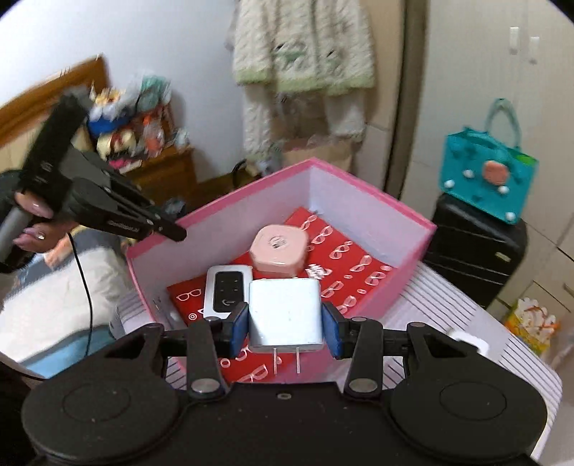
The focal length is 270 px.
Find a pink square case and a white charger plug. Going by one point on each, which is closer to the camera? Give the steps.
Pink square case: pixel (278, 251), depth ≈ 34.7 cm
White charger plug: pixel (285, 312), depth ≈ 12.8 cm
Depths: 12.8 < 34.7
Answer: white charger plug
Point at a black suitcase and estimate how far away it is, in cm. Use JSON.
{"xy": [473, 247], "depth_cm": 68.7}
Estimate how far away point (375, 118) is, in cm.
109.4
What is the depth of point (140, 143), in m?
1.032
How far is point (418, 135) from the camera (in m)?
0.868
